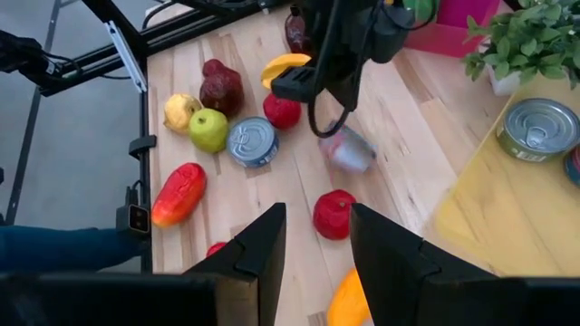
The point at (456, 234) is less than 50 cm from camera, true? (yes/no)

Yes

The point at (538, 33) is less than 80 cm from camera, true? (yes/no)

Yes

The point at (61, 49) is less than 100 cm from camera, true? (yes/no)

No

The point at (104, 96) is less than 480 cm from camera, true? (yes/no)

Yes

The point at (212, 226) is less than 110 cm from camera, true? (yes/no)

Yes

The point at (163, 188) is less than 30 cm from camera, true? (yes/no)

No

